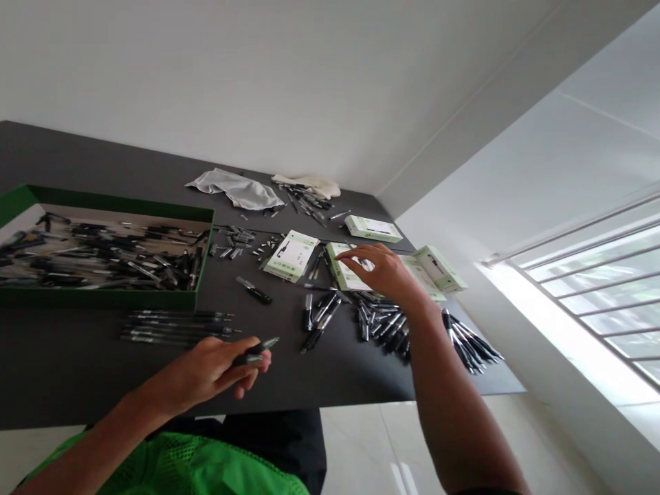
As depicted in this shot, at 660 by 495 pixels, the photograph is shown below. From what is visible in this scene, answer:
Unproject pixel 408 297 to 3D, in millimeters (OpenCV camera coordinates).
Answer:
(103, 91, 326)

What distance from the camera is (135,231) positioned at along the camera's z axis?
0.334 metres

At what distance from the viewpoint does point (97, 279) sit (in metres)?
0.246

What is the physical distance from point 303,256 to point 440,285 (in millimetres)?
327

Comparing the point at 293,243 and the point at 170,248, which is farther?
the point at 293,243

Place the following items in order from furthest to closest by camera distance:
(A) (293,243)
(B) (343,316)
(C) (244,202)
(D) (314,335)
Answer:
1. (C) (244,202)
2. (A) (293,243)
3. (B) (343,316)
4. (D) (314,335)

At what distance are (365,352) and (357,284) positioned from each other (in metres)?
0.154

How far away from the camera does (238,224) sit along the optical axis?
47.5 centimetres

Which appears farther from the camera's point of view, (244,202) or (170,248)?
(244,202)

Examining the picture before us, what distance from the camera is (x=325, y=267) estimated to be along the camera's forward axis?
0.492m

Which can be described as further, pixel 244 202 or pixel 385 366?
pixel 244 202

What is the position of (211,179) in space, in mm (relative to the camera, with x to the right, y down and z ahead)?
(-342, -263, 561)

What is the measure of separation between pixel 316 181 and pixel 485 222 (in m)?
0.964

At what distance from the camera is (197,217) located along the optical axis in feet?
1.179

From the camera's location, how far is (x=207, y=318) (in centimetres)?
28.6

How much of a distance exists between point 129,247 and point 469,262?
196.8cm

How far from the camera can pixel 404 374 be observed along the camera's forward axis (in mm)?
382

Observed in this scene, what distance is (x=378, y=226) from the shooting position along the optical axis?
672 mm

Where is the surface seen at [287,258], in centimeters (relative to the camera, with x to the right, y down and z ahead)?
(-8.7, 2.9, 42.7)

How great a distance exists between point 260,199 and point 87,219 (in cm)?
37.5

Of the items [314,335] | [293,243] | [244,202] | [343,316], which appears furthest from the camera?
[244,202]

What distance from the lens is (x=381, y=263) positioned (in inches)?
13.48

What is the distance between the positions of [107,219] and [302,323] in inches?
17.65
